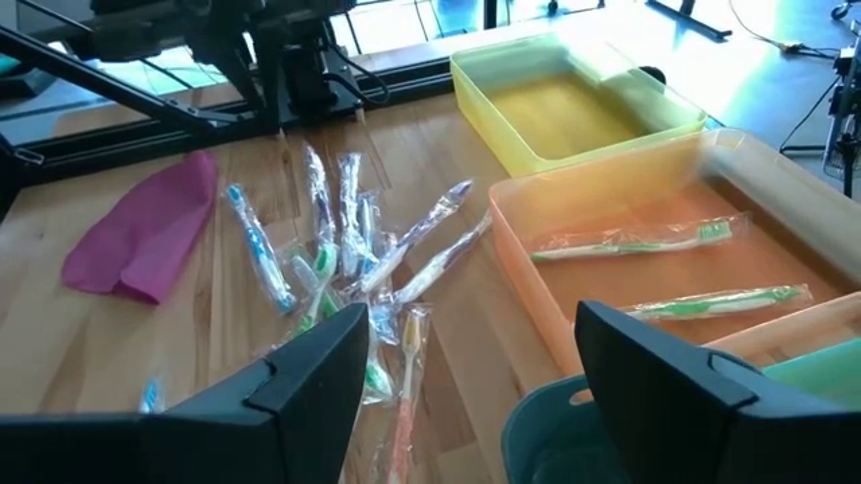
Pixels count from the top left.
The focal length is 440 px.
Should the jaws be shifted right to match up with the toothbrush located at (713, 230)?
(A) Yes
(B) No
(A) Yes
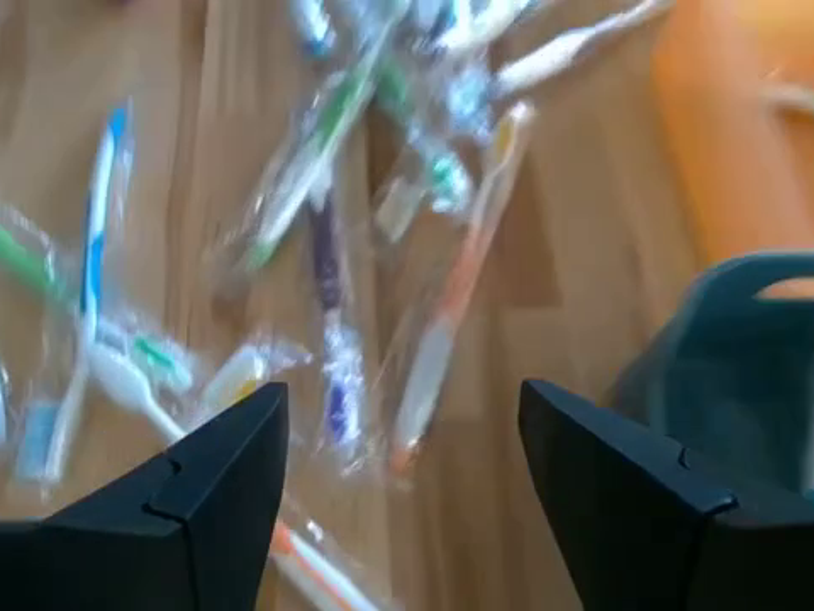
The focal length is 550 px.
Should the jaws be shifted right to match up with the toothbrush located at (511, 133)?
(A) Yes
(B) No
(A) Yes
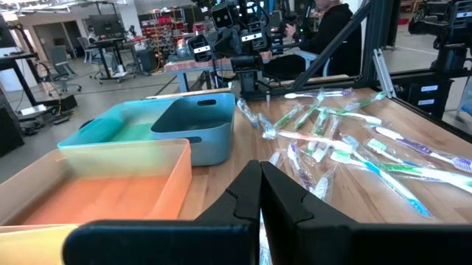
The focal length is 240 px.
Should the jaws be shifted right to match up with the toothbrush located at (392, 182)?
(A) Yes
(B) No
(A) Yes
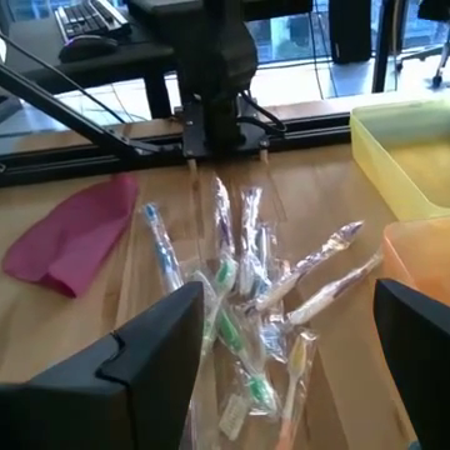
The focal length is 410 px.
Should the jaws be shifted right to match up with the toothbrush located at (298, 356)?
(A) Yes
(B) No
(A) Yes
